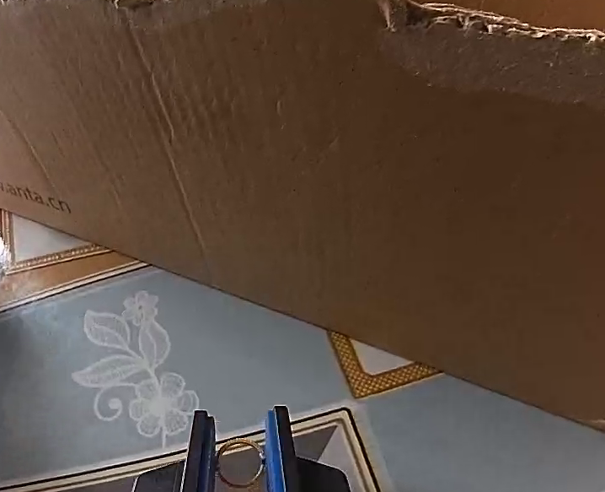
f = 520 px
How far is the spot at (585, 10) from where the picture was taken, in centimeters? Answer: 22.1
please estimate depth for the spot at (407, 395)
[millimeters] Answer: 145
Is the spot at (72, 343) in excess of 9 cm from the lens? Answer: yes
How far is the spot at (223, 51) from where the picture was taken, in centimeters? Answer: 9.5
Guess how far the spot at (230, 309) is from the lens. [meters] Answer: 0.170
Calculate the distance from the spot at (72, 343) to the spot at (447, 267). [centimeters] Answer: 12.7
